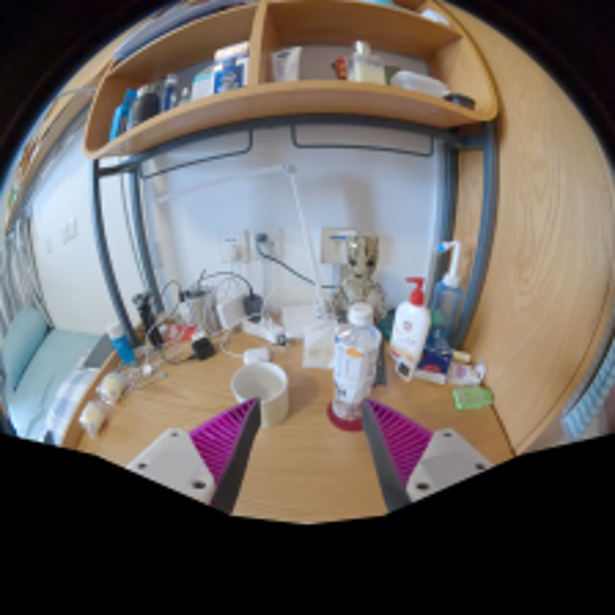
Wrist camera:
- what is distance between the wall socket seen at x=264, y=248 and pixel x=421, y=210
Roughly is fine.
- 42 centimetres
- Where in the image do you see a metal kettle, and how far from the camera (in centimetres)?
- not in frame
- Is a light wooden desk visible? True or false?
- true
- is there a wooden shelf here
True or false?
- true
- Point to the white pump dispenser, then give the depth in centimetres.
- x=413, y=325, 42 centimetres
